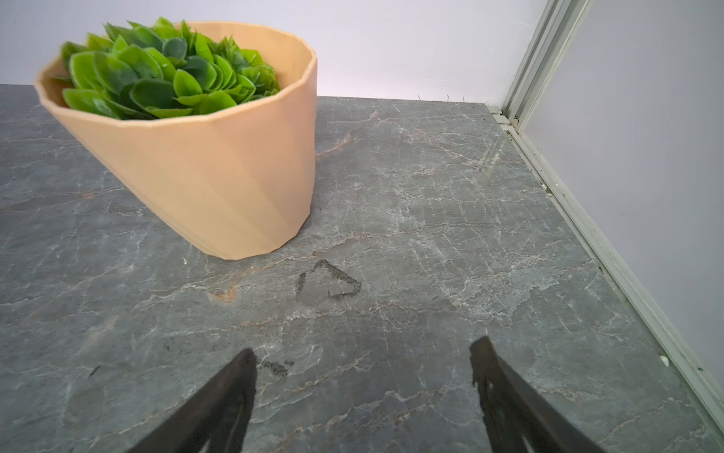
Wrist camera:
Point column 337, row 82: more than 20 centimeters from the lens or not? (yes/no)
yes
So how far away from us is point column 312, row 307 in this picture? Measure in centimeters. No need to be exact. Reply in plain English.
The range from the camera to point column 312, row 307 is 18 centimeters.
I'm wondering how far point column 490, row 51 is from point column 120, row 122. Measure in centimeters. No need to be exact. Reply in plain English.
In the real scene, point column 120, row 122 and point column 490, row 51 are separated by 44 centimeters, point to point.
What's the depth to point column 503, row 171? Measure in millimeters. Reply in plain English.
The estimated depth of point column 503, row 171 from the camera is 294 millimeters.
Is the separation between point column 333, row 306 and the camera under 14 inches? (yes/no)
yes
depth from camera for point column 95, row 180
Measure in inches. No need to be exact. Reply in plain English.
In this image, the depth of point column 95, row 180 is roughly 10 inches.
